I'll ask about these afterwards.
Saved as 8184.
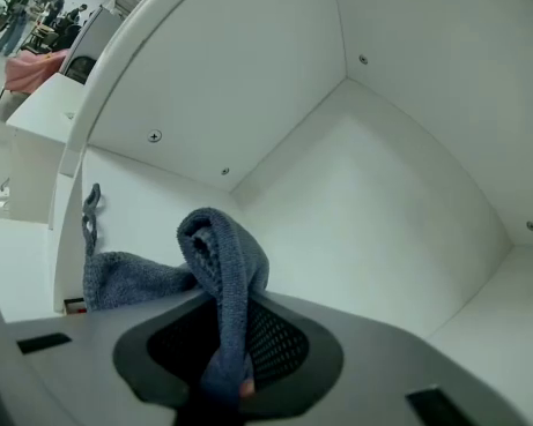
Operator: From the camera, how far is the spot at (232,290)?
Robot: around 3.3 inches
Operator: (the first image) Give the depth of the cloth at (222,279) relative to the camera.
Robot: around 3.3 inches
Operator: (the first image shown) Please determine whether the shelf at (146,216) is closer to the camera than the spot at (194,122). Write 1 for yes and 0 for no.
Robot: 1
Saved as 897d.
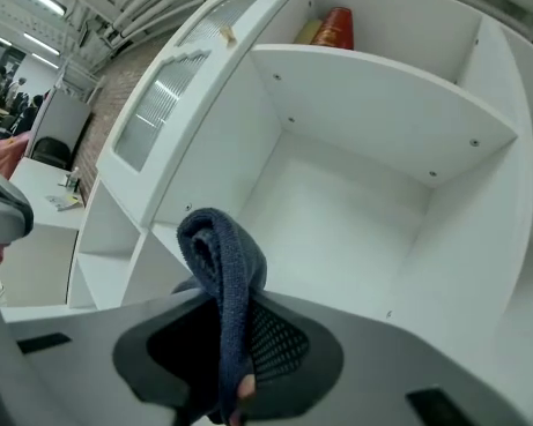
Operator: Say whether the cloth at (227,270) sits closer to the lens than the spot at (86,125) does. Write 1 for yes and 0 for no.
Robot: 1
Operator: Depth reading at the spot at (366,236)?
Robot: around 13.9 inches
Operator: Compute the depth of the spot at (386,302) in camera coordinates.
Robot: around 12.5 inches
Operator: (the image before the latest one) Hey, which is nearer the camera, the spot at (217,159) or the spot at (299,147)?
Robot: the spot at (217,159)
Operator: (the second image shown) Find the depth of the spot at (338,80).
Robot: around 8.1 inches
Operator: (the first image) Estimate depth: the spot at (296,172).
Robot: around 10.9 inches
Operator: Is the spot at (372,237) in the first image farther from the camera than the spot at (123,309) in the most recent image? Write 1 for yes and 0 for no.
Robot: 1
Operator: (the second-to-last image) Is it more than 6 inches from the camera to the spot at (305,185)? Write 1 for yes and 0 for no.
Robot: 1
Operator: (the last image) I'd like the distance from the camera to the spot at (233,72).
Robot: around 8.4 inches
